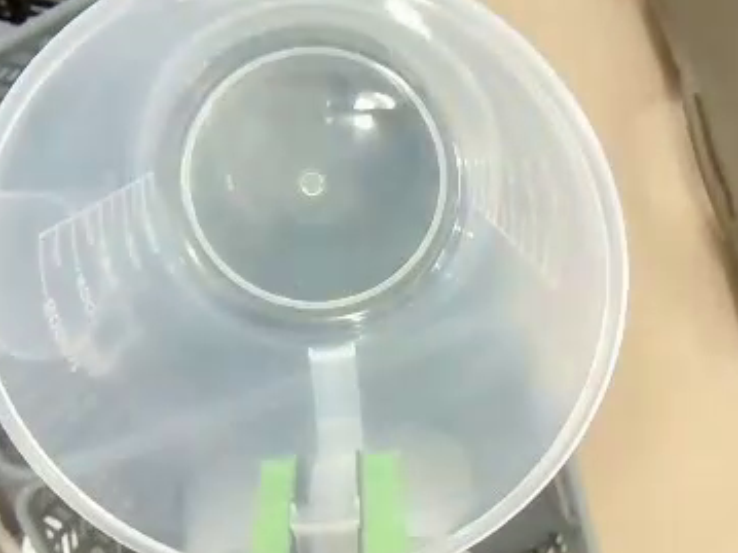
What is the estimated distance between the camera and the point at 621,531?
521 millimetres

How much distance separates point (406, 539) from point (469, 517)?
0.035ft

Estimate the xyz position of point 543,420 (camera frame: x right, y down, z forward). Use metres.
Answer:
(0.028, 0.022, 0.115)

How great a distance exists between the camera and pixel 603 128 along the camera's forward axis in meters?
0.47

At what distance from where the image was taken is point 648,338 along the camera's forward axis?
49.2 cm

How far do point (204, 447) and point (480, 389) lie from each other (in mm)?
53

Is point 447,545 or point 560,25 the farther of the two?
point 560,25

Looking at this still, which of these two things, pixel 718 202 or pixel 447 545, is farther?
pixel 718 202

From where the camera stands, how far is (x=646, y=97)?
46.1 cm

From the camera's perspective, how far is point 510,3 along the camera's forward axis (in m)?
0.45

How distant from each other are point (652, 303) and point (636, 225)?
0.179ft

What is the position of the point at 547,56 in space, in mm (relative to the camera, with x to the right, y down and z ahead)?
(117, -140, 458)

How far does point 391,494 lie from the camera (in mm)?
125

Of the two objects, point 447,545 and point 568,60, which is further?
point 568,60

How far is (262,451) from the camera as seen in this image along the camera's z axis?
14.0 centimetres

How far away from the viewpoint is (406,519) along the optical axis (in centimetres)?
11.9

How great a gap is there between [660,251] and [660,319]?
47mm

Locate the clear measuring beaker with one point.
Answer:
[305,206]
